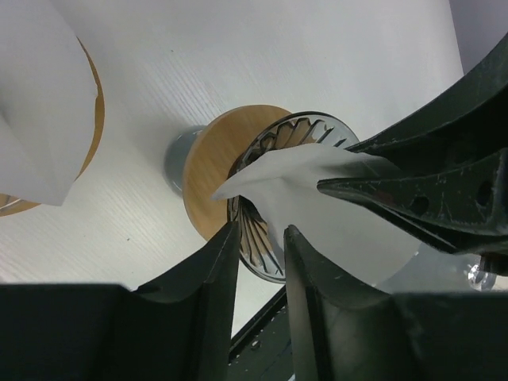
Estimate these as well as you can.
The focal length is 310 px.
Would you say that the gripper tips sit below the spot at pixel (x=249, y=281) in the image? No.
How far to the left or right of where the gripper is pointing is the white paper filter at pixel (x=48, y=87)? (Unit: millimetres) 80 millimetres left, more or less.
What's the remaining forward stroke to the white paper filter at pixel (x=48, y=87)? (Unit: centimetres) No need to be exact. Something like 2 centimetres.
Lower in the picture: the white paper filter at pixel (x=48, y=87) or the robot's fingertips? The robot's fingertips are lower in the picture.
